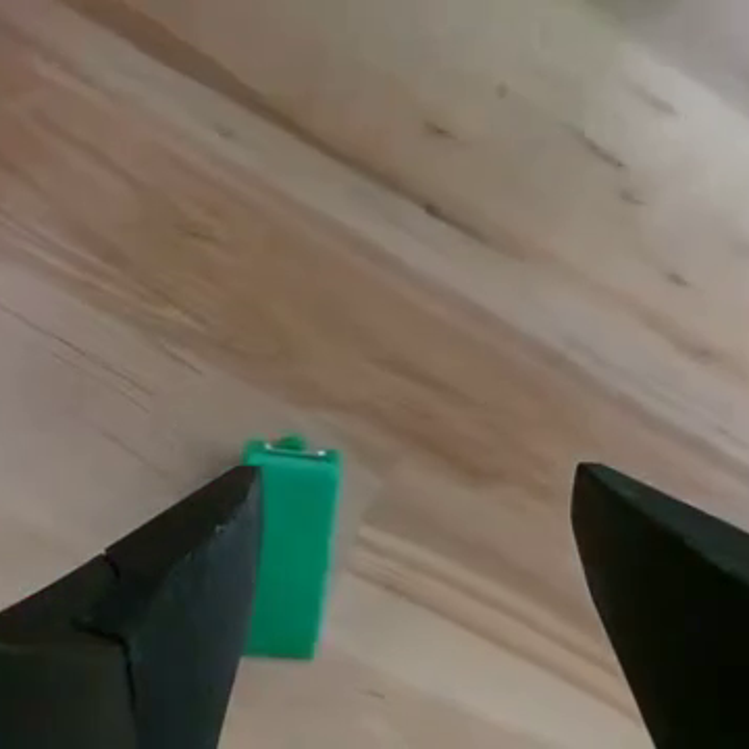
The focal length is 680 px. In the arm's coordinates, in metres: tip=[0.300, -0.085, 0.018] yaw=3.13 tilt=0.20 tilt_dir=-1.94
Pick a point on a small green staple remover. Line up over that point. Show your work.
Small green staple remover: at (290, 546)
Where the gripper would land: (405, 444)
Offset right in the picture ≈ -0.023 m
Offset up in the picture ≈ -0.014 m
Picture right, in the arm's axes = (cos(yaw), sin(yaw)) = (cos(3.13), sin(3.13)) = (-1.000, 0.012)
Picture up, in the arm's axes = (-sin(yaw), cos(yaw)) = (-0.012, -1.000)
Move = offset right * picture right + offset up * picture up = -0.023 * (-1.000, 0.012) + (-0.014) * (-0.012, -1.000) = (0.023, 0.014) m
Target = tip + move = (0.300, -0.085) + (0.023, 0.014) = (0.323, -0.071) m
Distance to move = sqrt(0.023^2 + 0.014^2) = 0.027 m
Lined up before the move (within 0.02 m)? 0.027 >= 0.02, so no
